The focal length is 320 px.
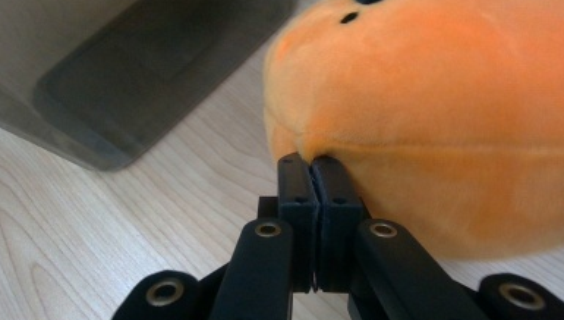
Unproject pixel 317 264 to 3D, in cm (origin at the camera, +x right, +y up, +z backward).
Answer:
(0.9, -2.7, -8.3)

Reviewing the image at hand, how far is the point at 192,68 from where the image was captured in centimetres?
19.6

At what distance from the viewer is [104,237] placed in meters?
0.179

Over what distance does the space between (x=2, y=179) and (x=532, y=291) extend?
0.894 ft

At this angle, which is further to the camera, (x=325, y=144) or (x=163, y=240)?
(x=163, y=240)

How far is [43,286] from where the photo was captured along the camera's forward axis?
0.557 ft

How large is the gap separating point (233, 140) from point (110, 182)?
8.1 cm

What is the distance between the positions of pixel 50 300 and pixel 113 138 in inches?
3.67

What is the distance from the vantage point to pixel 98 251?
0.175 metres

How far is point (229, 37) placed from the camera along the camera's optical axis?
0.679ft

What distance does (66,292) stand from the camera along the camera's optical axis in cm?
16.7

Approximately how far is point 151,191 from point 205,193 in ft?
0.111

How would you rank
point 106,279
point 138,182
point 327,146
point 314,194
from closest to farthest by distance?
point 314,194 → point 327,146 → point 106,279 → point 138,182

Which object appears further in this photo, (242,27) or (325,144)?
(242,27)

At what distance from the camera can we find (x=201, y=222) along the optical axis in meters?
0.176

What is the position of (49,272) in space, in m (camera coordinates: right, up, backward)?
(-0.130, -0.063, -0.173)

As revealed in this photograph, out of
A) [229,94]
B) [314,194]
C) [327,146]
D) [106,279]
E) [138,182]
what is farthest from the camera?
[229,94]

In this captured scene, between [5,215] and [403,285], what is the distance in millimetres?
237

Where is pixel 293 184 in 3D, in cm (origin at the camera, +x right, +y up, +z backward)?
(0.3, -0.7, -8.9)

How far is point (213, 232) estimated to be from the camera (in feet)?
0.568

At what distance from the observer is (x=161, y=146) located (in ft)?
0.662

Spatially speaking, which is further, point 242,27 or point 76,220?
point 242,27
